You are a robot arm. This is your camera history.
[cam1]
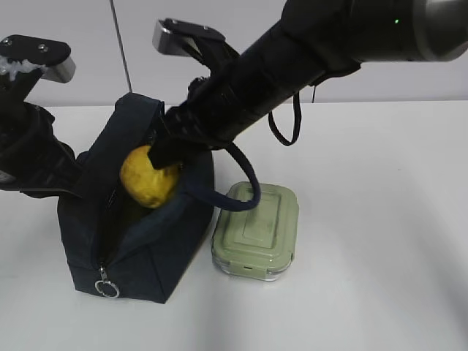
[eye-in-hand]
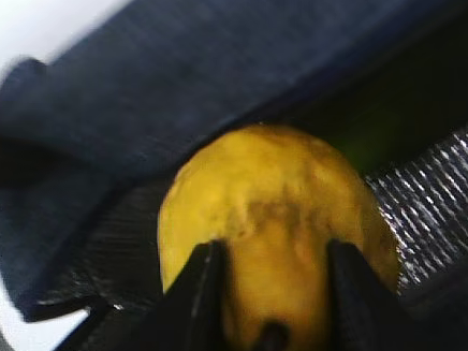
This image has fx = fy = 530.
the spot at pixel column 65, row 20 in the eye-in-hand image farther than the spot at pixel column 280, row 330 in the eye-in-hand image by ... 0.367 m
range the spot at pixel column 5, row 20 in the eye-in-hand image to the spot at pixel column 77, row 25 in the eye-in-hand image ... 0.089 m
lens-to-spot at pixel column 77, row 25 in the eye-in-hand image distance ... 0.459 m
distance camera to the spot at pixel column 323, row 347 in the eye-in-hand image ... 0.103 m
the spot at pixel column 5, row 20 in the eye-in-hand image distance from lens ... 0.503 m
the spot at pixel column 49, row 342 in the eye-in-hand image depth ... 0.385 m
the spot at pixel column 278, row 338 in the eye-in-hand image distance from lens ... 0.100 m
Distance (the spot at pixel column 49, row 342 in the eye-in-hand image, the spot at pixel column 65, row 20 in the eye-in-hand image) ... 0.263 m
